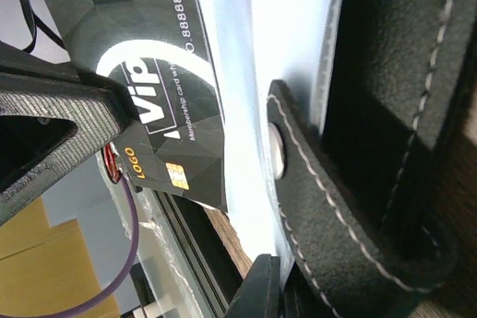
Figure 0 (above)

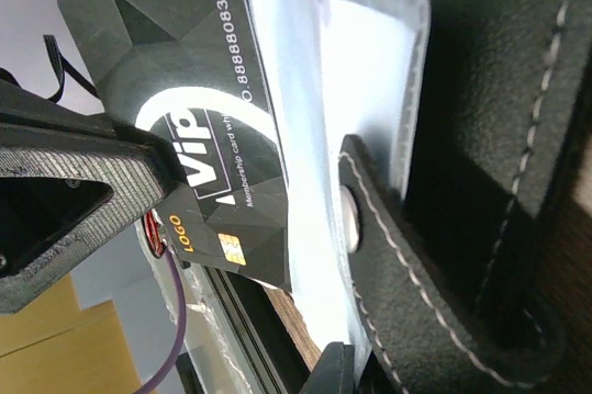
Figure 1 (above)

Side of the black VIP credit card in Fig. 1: left.
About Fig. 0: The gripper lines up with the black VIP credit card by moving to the left.
